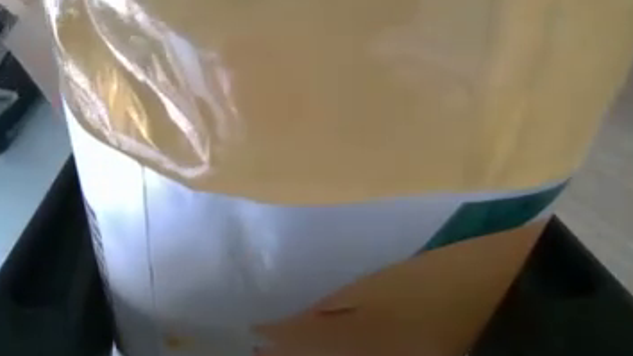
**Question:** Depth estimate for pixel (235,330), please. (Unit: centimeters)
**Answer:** 7.4 cm

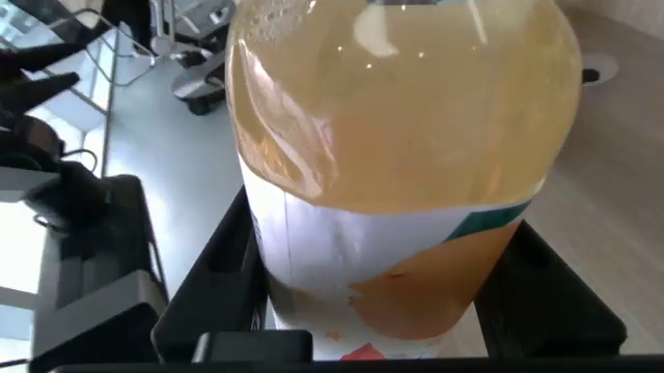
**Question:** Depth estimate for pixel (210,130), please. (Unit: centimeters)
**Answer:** 200.1 cm

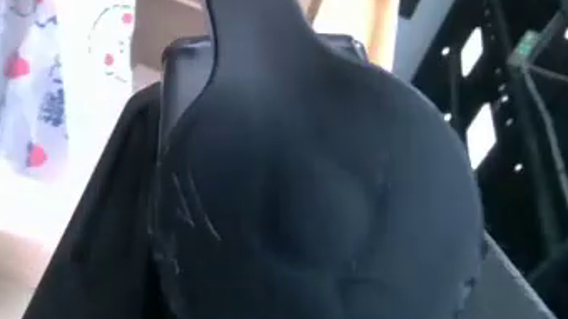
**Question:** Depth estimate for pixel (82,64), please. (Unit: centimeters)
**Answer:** 38.1 cm

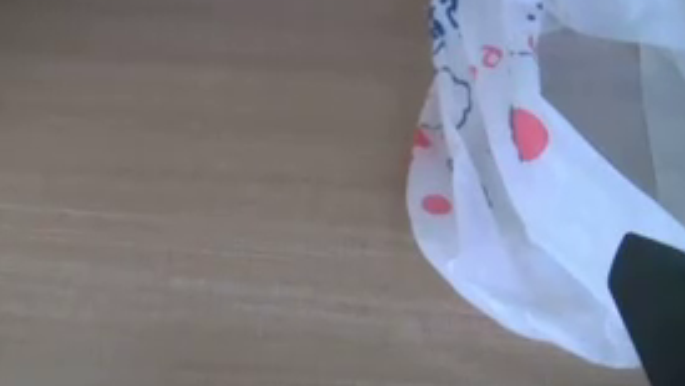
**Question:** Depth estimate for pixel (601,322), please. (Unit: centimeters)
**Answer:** 41.9 cm

